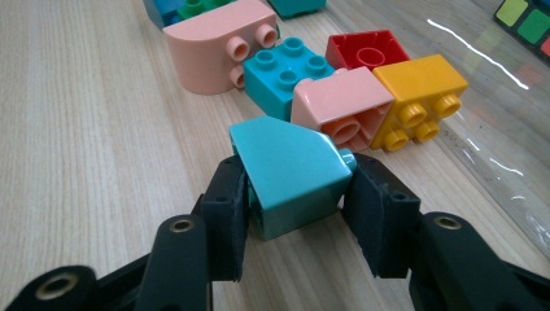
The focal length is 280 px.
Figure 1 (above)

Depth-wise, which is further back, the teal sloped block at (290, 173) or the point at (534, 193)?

the point at (534, 193)

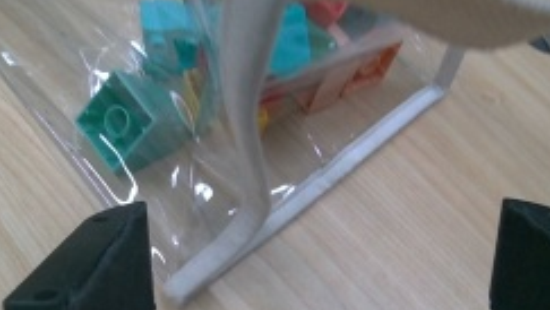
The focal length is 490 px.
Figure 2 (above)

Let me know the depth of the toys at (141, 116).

roughly 21.1 centimeters

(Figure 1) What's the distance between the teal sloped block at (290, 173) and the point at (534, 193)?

roughly 11.6 centimeters

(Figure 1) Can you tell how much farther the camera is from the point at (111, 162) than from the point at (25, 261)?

roughly 2.2 centimeters

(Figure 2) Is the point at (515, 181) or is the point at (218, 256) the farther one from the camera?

the point at (515, 181)

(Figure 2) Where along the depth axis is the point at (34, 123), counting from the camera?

roughly 22.4 centimeters

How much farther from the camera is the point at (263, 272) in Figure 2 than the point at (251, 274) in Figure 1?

11.2 centimeters

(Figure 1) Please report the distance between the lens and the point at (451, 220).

roughly 6.5 centimeters

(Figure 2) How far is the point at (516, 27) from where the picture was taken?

roughly 10.1 centimeters

